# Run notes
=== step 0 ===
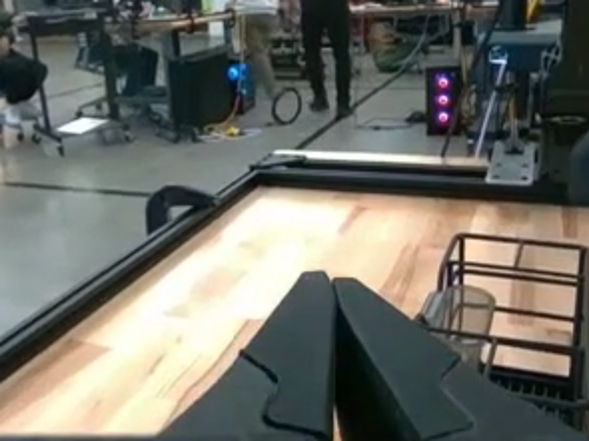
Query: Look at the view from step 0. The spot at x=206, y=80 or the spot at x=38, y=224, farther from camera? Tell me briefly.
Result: The spot at x=206, y=80 is more distant.
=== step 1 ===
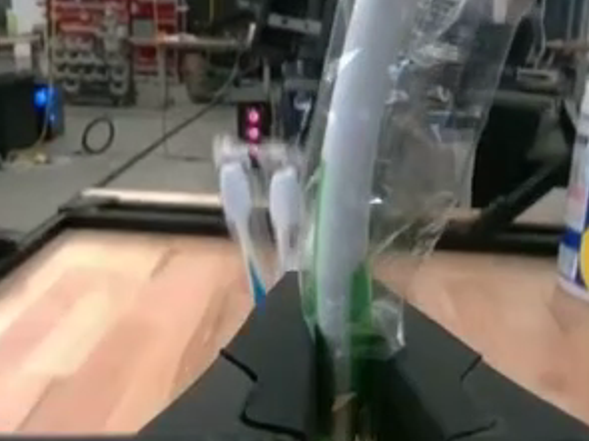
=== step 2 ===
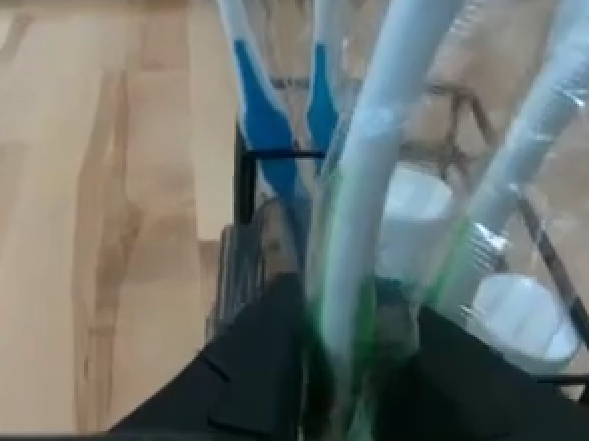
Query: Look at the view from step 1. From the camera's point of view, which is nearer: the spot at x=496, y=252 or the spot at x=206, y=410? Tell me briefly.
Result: I'd say the spot at x=206, y=410.
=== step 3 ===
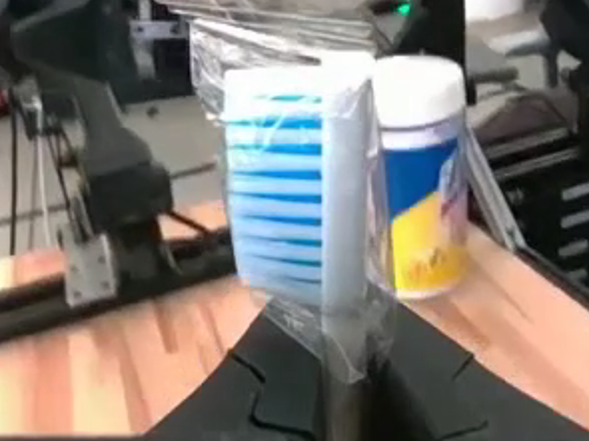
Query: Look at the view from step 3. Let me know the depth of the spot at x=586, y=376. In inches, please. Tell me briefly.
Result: The spot at x=586, y=376 sits about 20.4 inches away.
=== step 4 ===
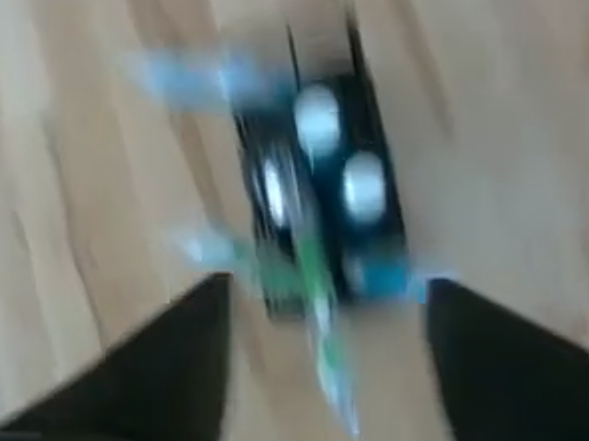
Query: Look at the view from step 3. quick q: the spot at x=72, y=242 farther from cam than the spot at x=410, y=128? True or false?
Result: True.
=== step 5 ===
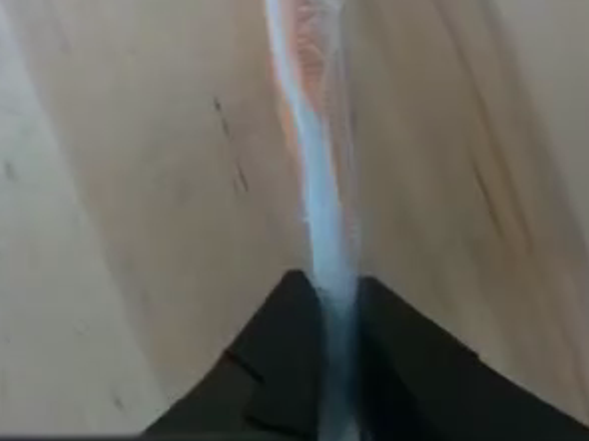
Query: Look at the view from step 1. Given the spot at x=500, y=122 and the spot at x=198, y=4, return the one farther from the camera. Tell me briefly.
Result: The spot at x=198, y=4 is farther.
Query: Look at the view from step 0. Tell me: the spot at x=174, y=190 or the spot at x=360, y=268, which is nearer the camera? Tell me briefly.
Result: The spot at x=360, y=268 is nearer.
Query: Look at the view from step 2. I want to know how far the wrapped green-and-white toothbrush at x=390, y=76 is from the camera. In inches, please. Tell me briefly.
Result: Around 3.0 inches.
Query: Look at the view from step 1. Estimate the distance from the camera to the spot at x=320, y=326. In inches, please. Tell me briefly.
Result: 3.4 inches.
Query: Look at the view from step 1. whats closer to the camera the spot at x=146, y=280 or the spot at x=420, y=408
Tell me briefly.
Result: The spot at x=420, y=408 is closer to the camera.
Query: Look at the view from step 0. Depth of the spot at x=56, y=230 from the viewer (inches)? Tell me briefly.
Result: 102.2 inches or so.
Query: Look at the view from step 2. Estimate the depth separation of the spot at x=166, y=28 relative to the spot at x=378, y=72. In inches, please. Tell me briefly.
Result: I'd say 16.0 inches.
